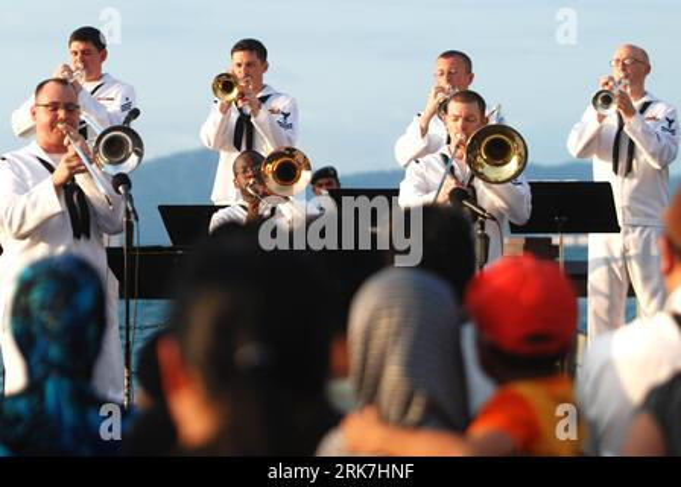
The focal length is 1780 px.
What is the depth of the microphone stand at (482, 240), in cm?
1018.8
